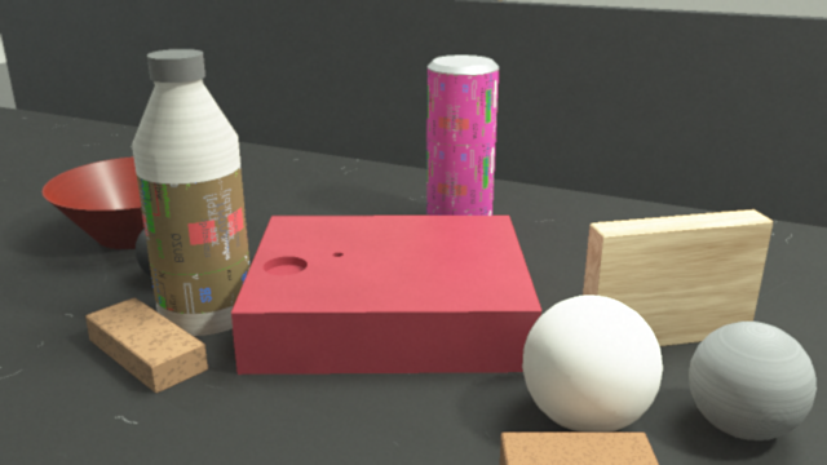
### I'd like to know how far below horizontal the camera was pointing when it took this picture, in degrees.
23°.

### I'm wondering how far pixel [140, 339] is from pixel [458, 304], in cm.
17.9 centimeters.

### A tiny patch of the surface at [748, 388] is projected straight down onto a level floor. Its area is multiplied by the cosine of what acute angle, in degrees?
66°.

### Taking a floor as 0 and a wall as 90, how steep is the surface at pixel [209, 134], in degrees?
63°.

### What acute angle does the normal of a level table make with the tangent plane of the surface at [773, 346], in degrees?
67°.

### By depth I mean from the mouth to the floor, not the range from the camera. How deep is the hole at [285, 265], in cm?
0.6 centimeters.

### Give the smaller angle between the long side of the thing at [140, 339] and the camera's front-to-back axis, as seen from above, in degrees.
46°.

